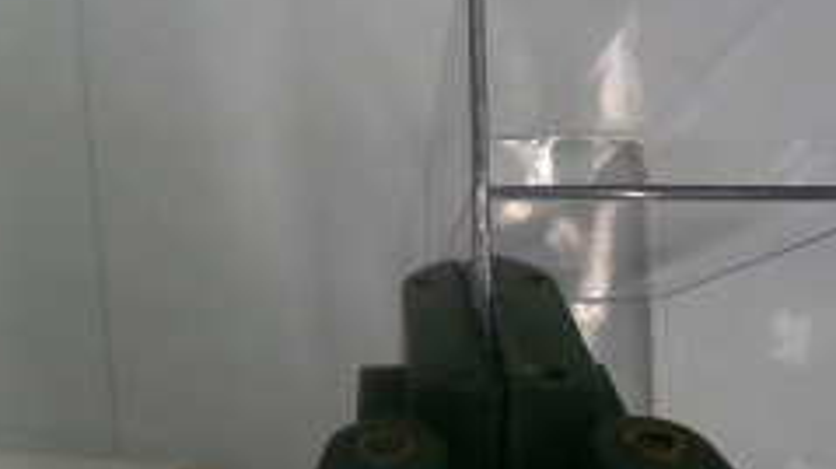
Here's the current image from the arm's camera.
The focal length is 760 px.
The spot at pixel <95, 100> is 0.000 m above the table.
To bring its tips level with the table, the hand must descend 0.079 m.
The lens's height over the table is 0.189 m.
